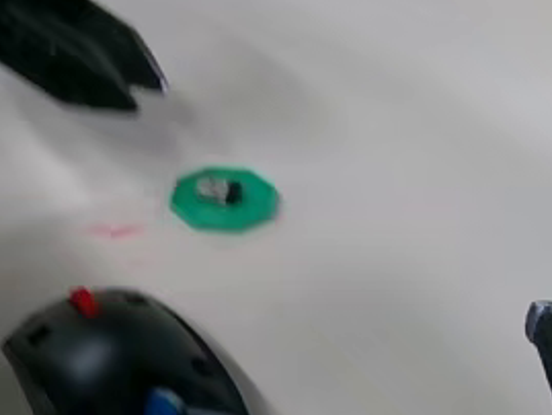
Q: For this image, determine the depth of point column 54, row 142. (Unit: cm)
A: Approx. 39.5 cm
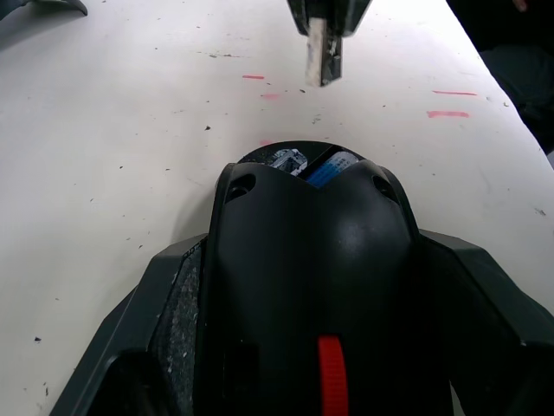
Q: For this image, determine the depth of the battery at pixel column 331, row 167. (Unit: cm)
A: Approx. 10.7 cm
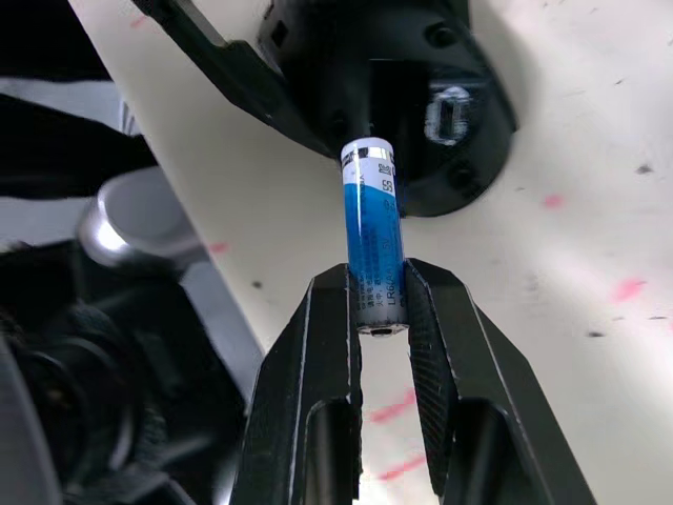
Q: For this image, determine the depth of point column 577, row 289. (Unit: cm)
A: Approx. 13.0 cm
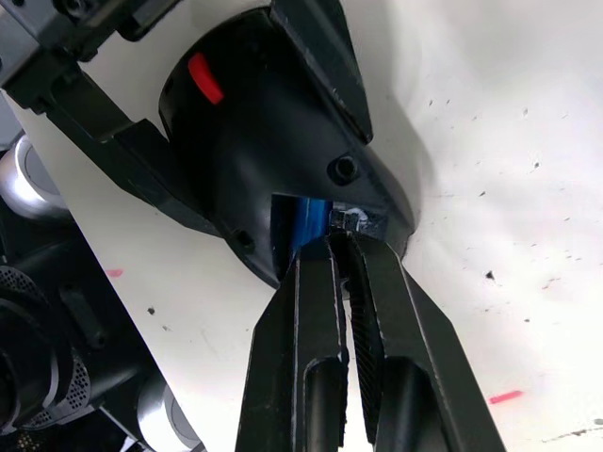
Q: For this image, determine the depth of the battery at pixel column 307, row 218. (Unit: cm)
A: Approx. 11.2 cm
